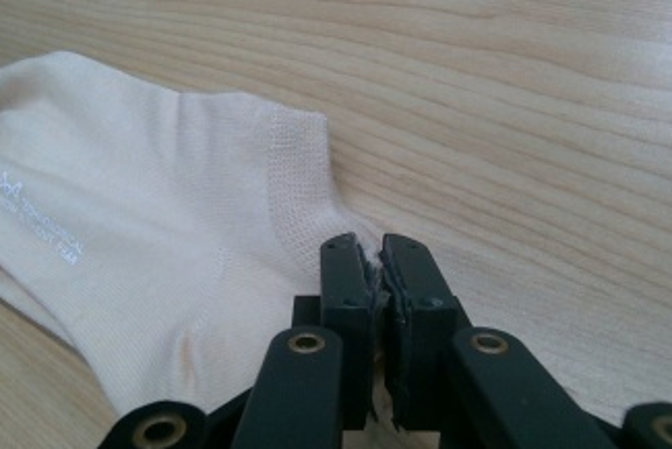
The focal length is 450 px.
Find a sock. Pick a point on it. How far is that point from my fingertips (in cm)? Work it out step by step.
Where the fingertips would meet: pixel (369, 274), depth ≈ 11.2 cm
Sock: pixel (133, 203), depth ≈ 13.8 cm
Forward = object depth - fingertip depth = 13.8 - 11.2 = 2.6 cm
Right of the fingertips ≈ -7.0 cm
Down from the fingertips ≈ -2.0 cm
Straight-line distance = √(forward² + right² + down²) = √(2.6² + (-7.0)² + (-2.0)²) = 7.7 cm
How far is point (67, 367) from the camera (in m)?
0.125
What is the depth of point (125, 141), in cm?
15.6
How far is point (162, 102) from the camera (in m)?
0.156
